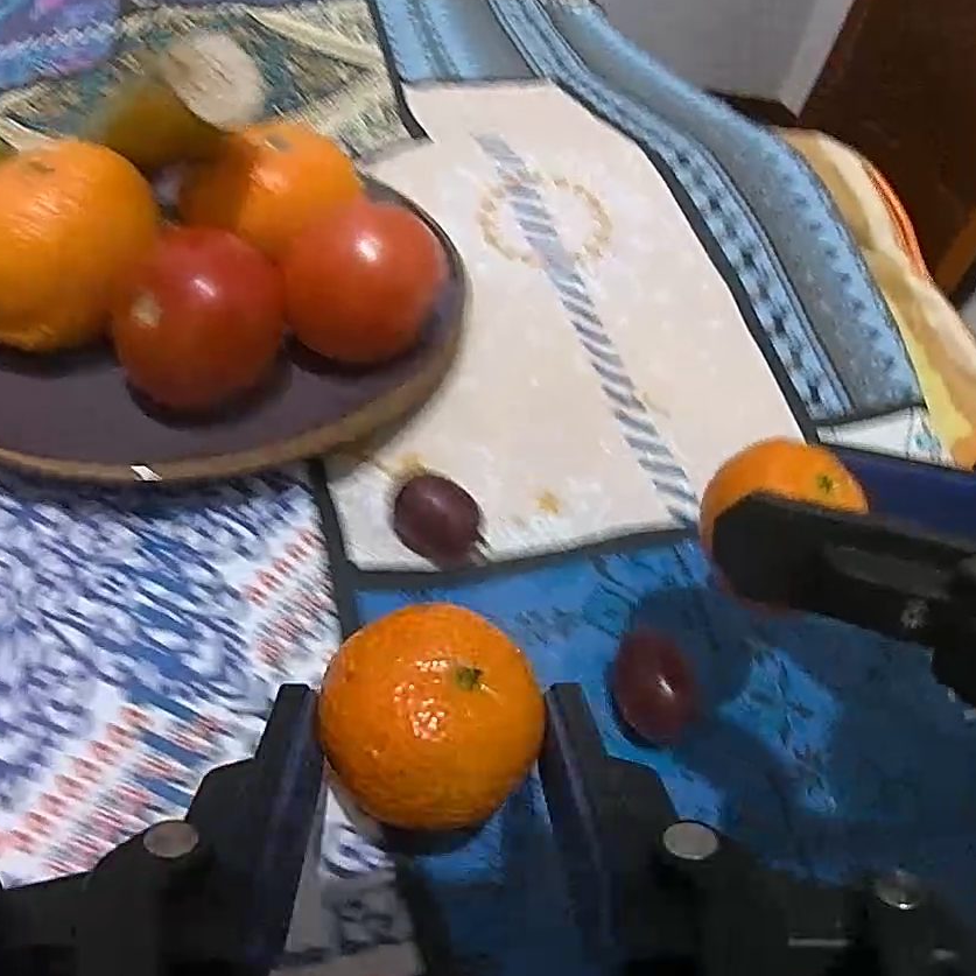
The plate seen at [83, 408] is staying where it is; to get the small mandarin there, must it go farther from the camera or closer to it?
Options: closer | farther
farther
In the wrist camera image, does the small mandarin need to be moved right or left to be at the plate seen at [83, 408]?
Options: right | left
left
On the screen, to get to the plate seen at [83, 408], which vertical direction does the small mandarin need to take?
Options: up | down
up
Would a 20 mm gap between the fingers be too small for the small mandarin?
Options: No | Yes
Yes
